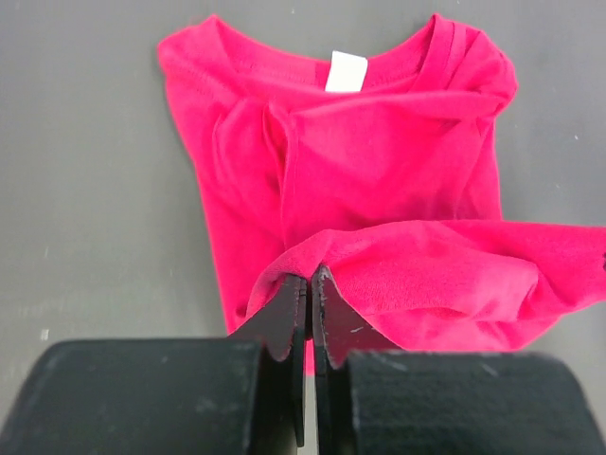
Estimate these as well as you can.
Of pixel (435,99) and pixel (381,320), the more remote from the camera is pixel (435,99).
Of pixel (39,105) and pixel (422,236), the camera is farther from pixel (39,105).
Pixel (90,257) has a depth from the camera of 23 cm.
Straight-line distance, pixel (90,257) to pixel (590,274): 28 cm.
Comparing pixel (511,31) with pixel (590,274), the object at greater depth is pixel (511,31).
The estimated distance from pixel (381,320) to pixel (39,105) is 24 cm.
